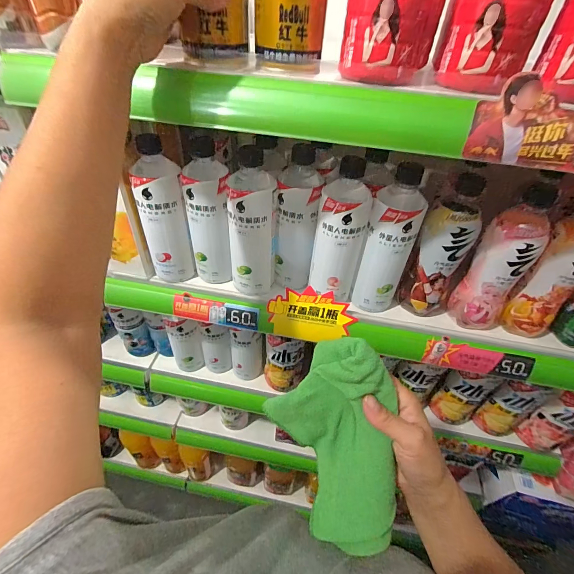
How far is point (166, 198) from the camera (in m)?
0.432
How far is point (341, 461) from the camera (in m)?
0.240
